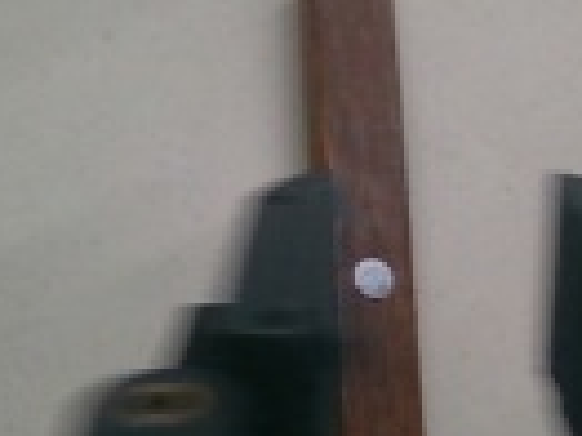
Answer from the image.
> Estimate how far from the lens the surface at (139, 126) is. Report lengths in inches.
roughly 6.2 in
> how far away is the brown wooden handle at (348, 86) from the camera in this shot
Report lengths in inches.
roughly 6.2 in
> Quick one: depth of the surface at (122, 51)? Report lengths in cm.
roughly 16.3 cm
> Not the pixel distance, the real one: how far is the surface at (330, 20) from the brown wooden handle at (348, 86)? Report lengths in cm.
roughly 1.3 cm
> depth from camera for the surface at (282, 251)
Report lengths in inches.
roughly 3.6 in
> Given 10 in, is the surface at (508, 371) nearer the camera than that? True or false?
true
